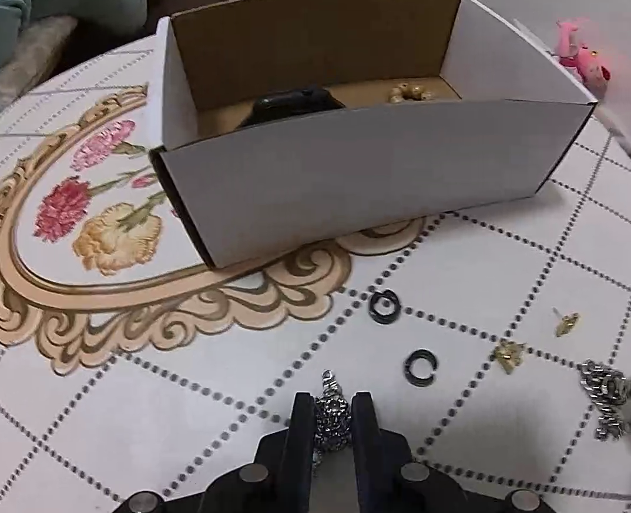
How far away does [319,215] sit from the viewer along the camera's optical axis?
142 mm

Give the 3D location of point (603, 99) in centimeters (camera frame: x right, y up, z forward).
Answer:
(62.4, 38.3, 55.8)

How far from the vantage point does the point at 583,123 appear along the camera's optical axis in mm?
125

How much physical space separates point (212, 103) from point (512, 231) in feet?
0.607

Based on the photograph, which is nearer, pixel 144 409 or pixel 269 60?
pixel 144 409

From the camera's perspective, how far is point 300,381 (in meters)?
0.129

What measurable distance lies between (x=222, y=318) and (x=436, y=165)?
0.105 metres

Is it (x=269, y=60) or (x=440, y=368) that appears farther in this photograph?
(x=269, y=60)

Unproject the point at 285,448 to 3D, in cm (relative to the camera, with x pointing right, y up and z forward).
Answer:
(-0.9, -5.1, 8.7)

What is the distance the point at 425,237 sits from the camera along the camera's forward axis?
0.527 feet

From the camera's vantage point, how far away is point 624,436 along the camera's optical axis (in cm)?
10.9

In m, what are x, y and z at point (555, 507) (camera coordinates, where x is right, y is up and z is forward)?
(0.101, -0.101, 0.097)

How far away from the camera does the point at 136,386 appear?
0.127 metres

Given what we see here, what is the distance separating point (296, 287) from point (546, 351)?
0.377 ft

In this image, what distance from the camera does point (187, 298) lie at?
0.146 metres

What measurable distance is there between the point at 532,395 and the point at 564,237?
92 mm

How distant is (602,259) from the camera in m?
0.157

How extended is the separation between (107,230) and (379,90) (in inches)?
7.16

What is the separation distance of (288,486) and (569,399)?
0.129 metres

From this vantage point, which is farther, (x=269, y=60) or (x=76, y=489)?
(x=269, y=60)

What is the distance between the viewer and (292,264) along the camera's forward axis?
6.05 inches
